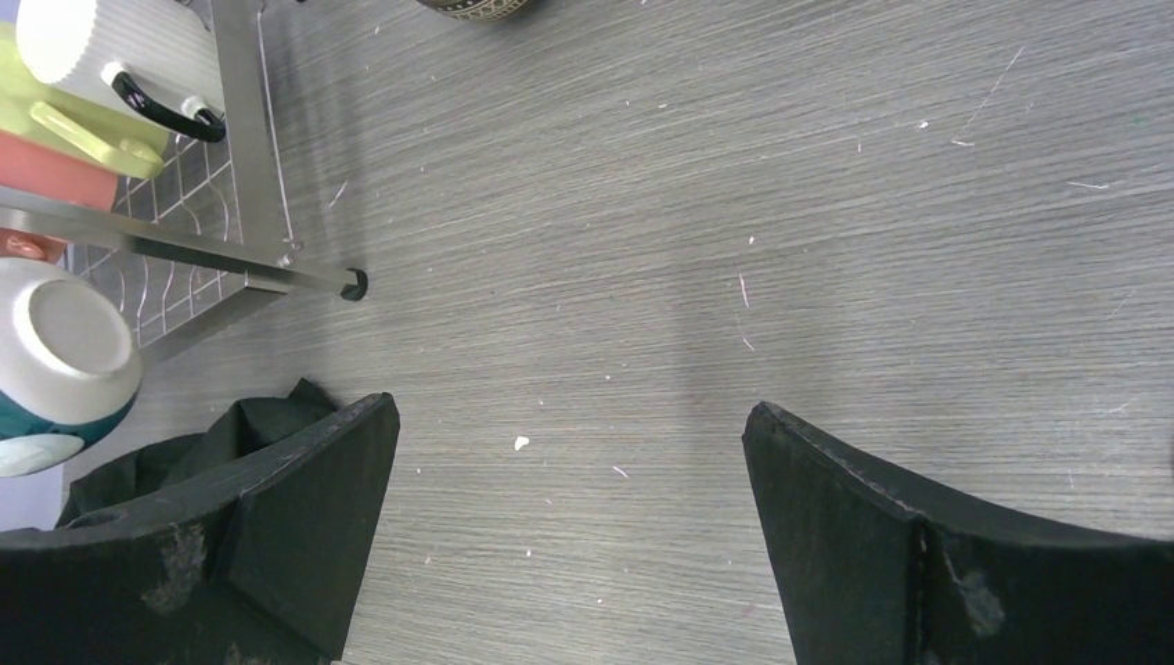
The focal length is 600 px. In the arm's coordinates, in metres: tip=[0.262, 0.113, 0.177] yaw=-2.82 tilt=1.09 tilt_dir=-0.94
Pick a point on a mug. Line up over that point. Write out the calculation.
Mug: at (71, 363)
Where the gripper would land: (739, 415)
Gap right in the image ≈ -0.288 m
Gap up in the image ≈ 0.025 m
Image right, in the arm's axes = (cos(yaw), sin(yaw)) = (cos(-2.82), sin(-2.82)) = (-0.949, -0.316)
Image up, in the arm's axes = (-sin(yaw), cos(yaw)) = (0.316, -0.949)
Move = gap right * image right + gap up * image up = -0.288 * (-0.949, -0.316) + 0.025 * (0.316, -0.949) = (0.281, 0.067) m
Target = tip + move = (0.262, 0.113) + (0.281, 0.067) = (0.543, 0.180) m
Distance to move = sqrt(0.281^2 + 0.067^2) = 0.289 m
Already lined up (within 0.02 m)? 0.289 >= 0.02, so no
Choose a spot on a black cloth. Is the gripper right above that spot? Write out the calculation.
Black cloth: at (262, 419)
Where the gripper would land: (739, 415)
Gap right in the image ≈ -0.304 m
Gap up in the image ≈ -0.002 m
Image right, in the arm's axes = (cos(yaw), sin(yaw)) = (cos(-2.82), sin(-2.82)) = (-0.949, -0.316)
Image up, in the arm's axes = (-sin(yaw), cos(yaw)) = (0.316, -0.949)
Move = gap right * image right + gap up * image up = -0.304 * (-0.949, -0.316) + (-0.002) * (0.316, -0.949) = (0.288, 0.098) m
Target = tip + move = (0.262, 0.113) + (0.288, 0.098) = (0.550, 0.211) m
Distance to move = sqrt(0.288^2 + 0.098^2) = 0.304 m
Lined up (within 0.02 m)? 0.304 >= 0.02, so no
